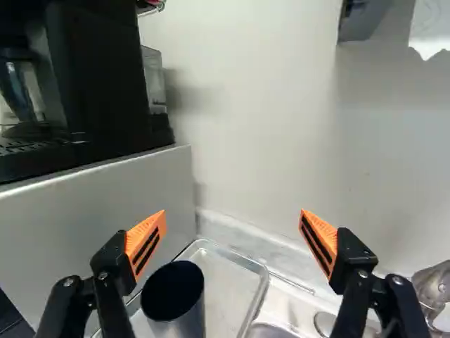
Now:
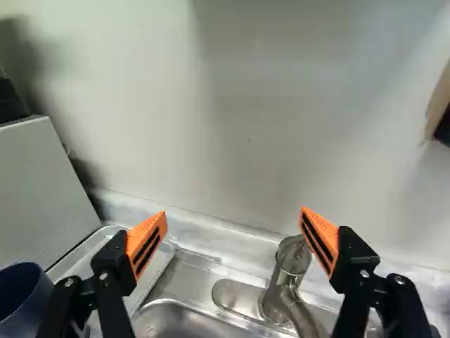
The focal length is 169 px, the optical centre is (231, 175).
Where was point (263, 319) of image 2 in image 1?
out of view
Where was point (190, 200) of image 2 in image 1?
[287, 225]
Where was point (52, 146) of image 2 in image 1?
[188, 167]
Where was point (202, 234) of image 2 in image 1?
[296, 261]
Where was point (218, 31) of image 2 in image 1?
[357, 89]
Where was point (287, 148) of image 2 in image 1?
[411, 184]
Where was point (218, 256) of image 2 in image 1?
[310, 287]
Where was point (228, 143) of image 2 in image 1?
[345, 176]
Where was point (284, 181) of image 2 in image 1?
[402, 216]
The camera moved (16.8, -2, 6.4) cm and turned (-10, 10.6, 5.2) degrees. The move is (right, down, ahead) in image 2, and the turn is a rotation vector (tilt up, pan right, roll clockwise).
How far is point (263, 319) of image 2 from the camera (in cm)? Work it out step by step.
Match in image 1: out of view, so can't triangulate
Depth ≈ 31.0 cm
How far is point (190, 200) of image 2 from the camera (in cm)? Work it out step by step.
Match in image 1: (287, 225)
Lens distortion: small
With the camera's turn undone = (287, 225) rotated by (10, -10.6, -5.2) degrees = (255, 189)
Disparity in x = 255 − 190 = 65 px
Pixels from centre = 255 − 231 = 24 px
Depth = (focal length × move right − pixels from centre × move ahead) / disparity = (169 × 16.8 − 24 × 6.4) / 65 = (2839.2 − 153.6) / 65 = 2685.6 / 65 = 41.3 cm
